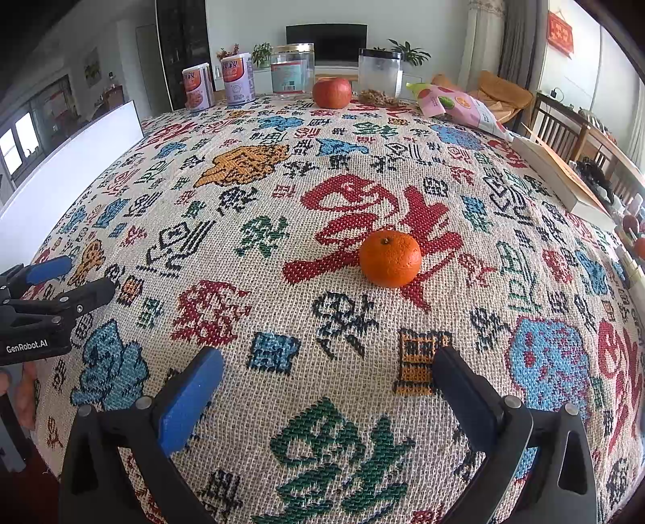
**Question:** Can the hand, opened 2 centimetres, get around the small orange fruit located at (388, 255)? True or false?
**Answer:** false

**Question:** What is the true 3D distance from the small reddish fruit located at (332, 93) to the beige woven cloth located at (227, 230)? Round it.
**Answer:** about 32 centimetres

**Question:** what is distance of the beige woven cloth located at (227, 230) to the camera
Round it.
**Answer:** about 17 centimetres

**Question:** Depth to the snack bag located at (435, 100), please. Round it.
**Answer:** about 32 centimetres

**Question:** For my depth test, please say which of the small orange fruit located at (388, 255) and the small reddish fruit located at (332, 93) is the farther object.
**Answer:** the small reddish fruit

